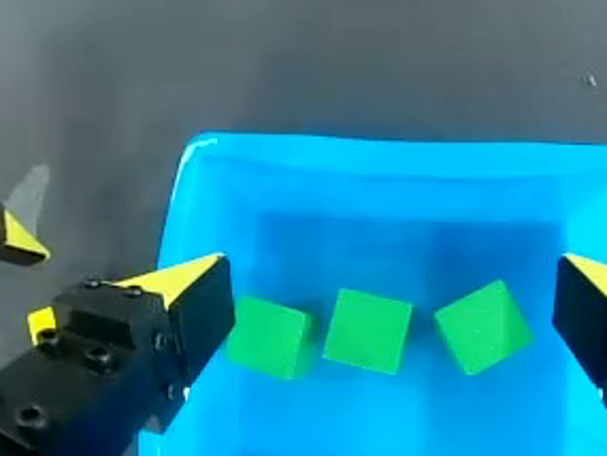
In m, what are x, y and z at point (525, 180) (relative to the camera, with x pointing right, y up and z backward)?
(0.074, 0.014, -0.138)

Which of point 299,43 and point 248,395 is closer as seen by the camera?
point 248,395

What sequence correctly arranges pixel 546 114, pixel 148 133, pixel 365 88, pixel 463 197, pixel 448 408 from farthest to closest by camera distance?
pixel 148 133, pixel 365 88, pixel 546 114, pixel 448 408, pixel 463 197

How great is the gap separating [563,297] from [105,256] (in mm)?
234

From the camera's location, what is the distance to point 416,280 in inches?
7.87

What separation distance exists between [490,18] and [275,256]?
182 millimetres

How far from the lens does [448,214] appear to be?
0.619ft

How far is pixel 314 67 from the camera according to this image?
0.808ft

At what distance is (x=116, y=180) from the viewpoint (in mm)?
261

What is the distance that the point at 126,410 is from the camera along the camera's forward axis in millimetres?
73

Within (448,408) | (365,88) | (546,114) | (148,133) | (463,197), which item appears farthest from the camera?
(148,133)

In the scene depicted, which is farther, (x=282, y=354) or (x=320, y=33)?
(x=320, y=33)

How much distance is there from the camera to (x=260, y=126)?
0.245 m

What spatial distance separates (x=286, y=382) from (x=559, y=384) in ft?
0.399

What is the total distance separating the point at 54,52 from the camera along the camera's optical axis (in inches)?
12.23

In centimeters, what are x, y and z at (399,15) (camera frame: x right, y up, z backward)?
(5.5, 12.5, -24.2)

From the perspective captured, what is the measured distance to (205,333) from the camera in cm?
11.1

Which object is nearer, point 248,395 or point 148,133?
point 248,395

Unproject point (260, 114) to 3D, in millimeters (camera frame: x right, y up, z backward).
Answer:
(-25, 62, -247)

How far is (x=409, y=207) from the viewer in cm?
18.5

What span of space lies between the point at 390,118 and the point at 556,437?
0.594 ft

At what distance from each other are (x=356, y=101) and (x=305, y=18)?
7.1 centimetres

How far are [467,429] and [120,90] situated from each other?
0.919 ft
